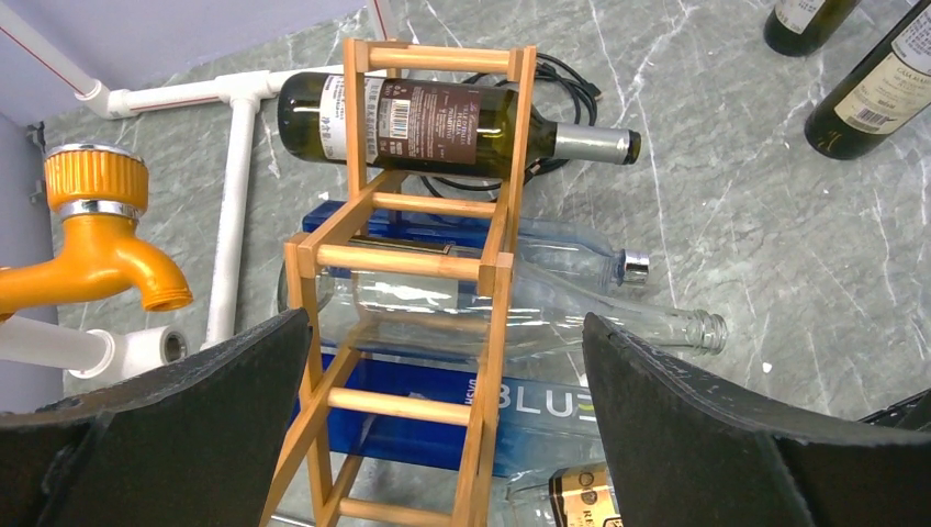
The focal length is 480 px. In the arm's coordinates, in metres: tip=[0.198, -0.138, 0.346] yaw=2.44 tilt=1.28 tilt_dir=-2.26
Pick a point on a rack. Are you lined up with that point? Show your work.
Rack: pixel (318, 249)
Going straight down, the gripper lands at: (468, 418)
Error right in the image ≈ -0.081 m
Error up in the image ≈ 0.071 m
Image right, in the arm's axes = (cos(yaw), sin(yaw)) = (cos(2.44), sin(2.44)) = (-0.764, 0.645)
Image up, in the arm's axes = (-sin(yaw), cos(yaw)) = (-0.645, -0.764)
Move = error right × image right + error up × image up = -0.081 × (-0.764, 0.645) + 0.071 × (-0.645, -0.764) = (0.016, -0.106) m
Goal = tip + move = (0.198, -0.138) + (0.016, -0.106) = (0.214, -0.244) m
Length of the move = √(0.016² + (-0.106)²) = 0.107 m
Lined up (within 0.02 m)? 0.107 ≥ 0.02, so no
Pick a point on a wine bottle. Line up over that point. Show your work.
Wine bottle: pixel (440, 125)
Going straight down, the gripper lands at: (468, 418)
Error right in the image ≈ -0.019 m
Error up in the image ≈ 0.199 m
Image right, in the arm's axes = (cos(yaw), sin(yaw)) = (cos(2.44), sin(2.44)) = (-0.764, 0.645)
Image up, in the arm's axes = (-sin(yaw), cos(yaw)) = (-0.645, -0.764)
Move = error right × image right + error up × image up = -0.019 × (-0.764, 0.645) + 0.199 × (-0.645, -0.764) = (-0.114, -0.164) m
Goal = tip + move = (0.198, -0.138) + (-0.114, -0.164) = (0.084, -0.302) m
Length of the move = √((-0.114)² + (-0.164)²) = 0.200 m
Lined up to begin with (within 0.02 m)? 0.200 ≥ 0.02, so no
